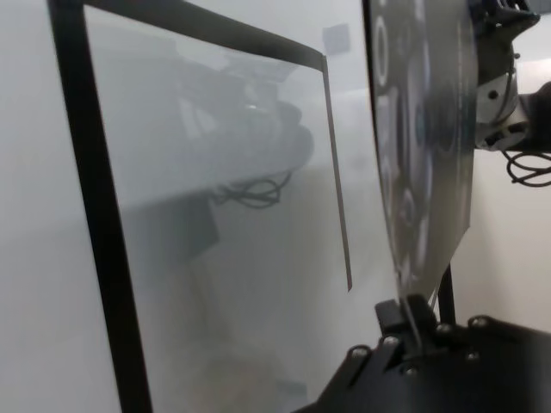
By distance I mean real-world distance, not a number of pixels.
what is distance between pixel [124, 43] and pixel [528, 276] Around 127.5 centimeters.
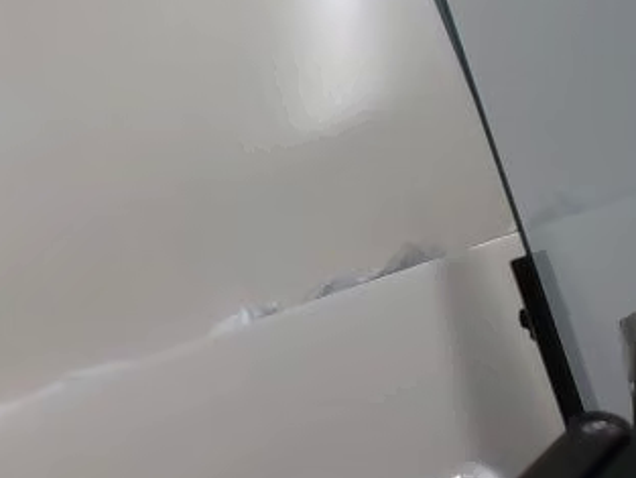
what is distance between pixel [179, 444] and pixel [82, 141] Around 41.1 centimeters.
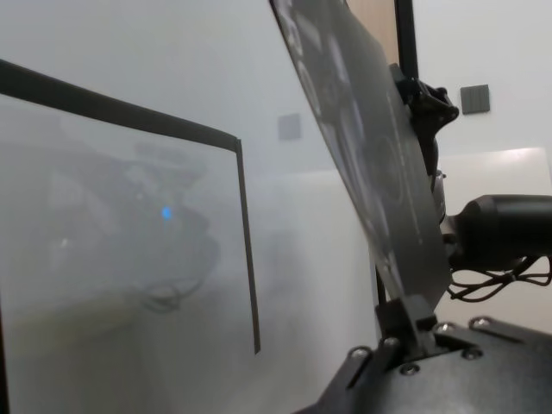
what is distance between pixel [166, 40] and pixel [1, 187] Around 20.4 centimeters.
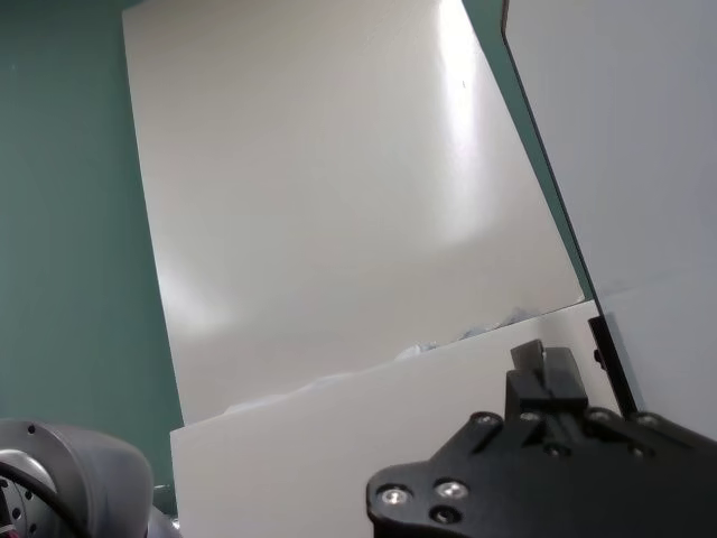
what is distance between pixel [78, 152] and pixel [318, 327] Around 83.8 centimeters.
